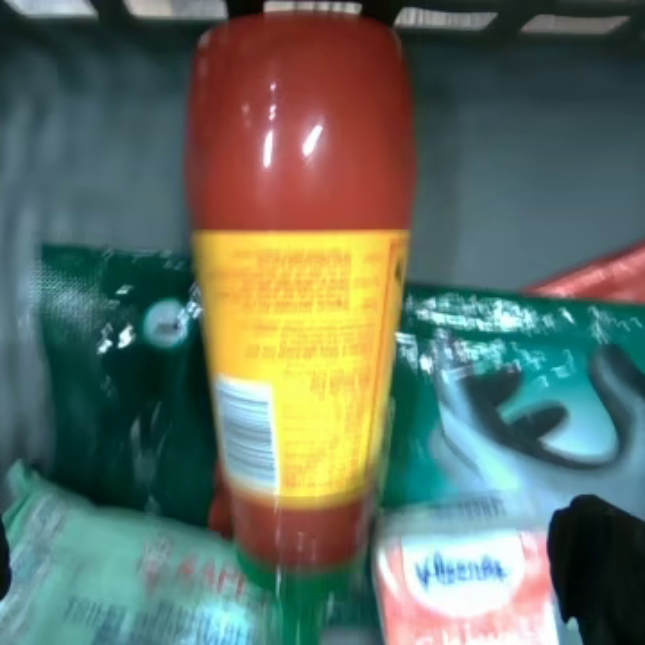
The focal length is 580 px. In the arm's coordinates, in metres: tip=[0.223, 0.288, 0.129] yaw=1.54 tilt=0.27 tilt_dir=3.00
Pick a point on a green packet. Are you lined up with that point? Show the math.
Green packet: at (126, 576)
Spot straight below the gripper: (278, 413)
Gap right in the picture ≈ -0.049 m
Gap up in the picture ≈ -0.066 m
Picture right, in the arm's axes = (cos(yaw), sin(yaw)) = (cos(1.54), sin(1.54)) = (0.031, 1.000)
Picture up, in the arm's axes = (-sin(yaw), cos(yaw)) = (-1.000, 0.031)
Move = gap right × picture right + gap up × picture up = -0.049 × (0.031, 1.000) + (-0.066) × (-1.000, 0.031) = (0.064, -0.051) m
Goal = tip + move = (0.223, 0.288) + (0.064, -0.051) = (0.287, 0.237) m
Distance to move = √(0.064² + (-0.051)²) = 0.082 m
Lined up (within 0.02 m)? 0.082 ≥ 0.02, so no
